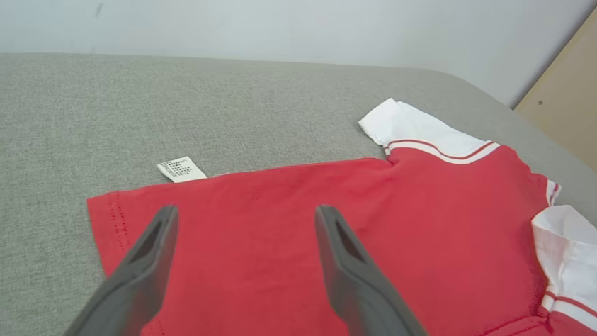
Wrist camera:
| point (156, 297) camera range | 81 millimeters |
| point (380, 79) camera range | 521 millimeters |
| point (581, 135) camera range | 1052 millimeters |
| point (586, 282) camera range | 280 millimeters |
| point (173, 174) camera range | 228 millimeters |
